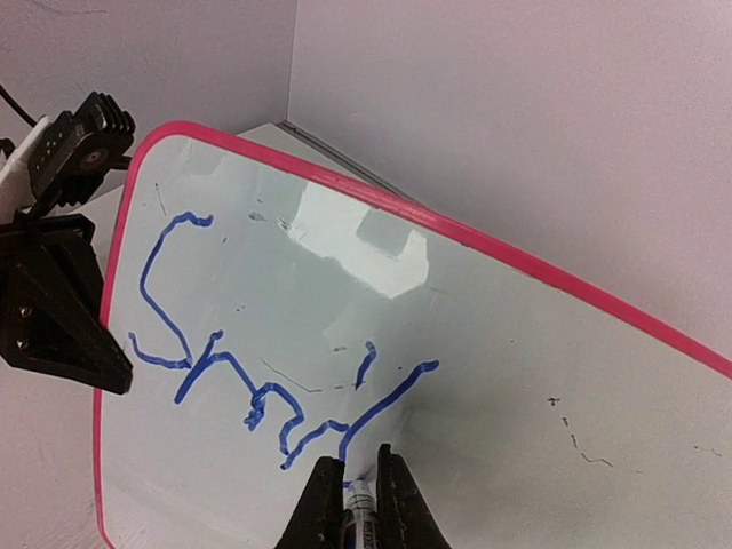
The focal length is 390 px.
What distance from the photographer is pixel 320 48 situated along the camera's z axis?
56.9 cm

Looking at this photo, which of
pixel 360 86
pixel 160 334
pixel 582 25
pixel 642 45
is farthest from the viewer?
pixel 360 86

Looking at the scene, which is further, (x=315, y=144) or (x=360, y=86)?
(x=315, y=144)

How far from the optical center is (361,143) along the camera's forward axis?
0.620 meters

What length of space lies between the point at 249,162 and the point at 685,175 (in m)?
0.431

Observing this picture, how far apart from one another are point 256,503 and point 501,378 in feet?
0.394

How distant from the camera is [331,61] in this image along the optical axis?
0.570 meters

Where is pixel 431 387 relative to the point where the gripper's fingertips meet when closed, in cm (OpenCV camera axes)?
(2.2, -1.4, 3.2)

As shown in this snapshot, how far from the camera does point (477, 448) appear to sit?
0.411 feet

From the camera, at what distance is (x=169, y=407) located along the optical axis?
157 millimetres

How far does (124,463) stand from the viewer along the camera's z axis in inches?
6.89

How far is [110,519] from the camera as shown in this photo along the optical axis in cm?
19.5

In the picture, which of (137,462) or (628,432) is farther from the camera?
(137,462)

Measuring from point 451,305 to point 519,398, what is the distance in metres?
0.040

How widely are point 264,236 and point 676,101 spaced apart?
41.7 centimetres

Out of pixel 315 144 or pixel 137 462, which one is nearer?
pixel 137 462

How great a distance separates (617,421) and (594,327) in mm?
38

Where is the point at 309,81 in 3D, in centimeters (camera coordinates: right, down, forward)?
(-8.4, -33.8, 62.5)

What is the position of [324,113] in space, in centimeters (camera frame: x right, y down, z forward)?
(-5.8, -28.2, 64.2)

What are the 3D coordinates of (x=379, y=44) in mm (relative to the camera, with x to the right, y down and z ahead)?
(30, -332, 496)

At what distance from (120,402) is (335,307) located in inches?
5.05

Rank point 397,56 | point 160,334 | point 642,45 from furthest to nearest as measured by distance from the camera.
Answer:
point 397,56 → point 642,45 → point 160,334

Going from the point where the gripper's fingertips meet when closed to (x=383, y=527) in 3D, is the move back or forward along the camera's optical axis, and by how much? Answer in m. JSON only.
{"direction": "back", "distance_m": 0.029}

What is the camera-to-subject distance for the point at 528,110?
40.8 cm

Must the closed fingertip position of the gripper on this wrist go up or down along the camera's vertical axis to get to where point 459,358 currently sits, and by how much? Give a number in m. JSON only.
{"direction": "up", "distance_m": 0.025}

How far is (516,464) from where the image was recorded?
123 mm

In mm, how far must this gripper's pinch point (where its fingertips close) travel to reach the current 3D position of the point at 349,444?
45
